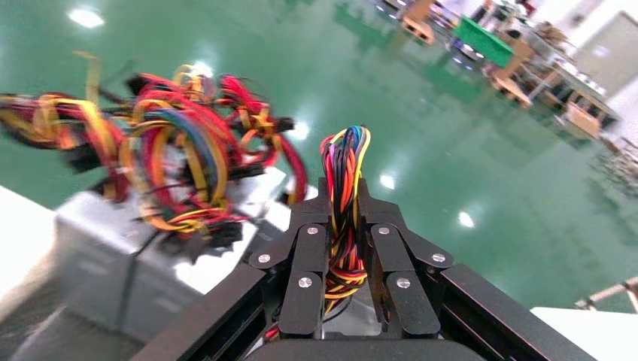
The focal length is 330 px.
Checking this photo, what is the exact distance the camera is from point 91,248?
205 mm

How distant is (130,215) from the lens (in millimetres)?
214

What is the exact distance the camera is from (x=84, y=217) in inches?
7.85

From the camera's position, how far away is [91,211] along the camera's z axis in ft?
0.668

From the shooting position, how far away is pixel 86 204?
20.5 cm

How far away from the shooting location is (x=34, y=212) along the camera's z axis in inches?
16.91

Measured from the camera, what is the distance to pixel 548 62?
4.063 meters
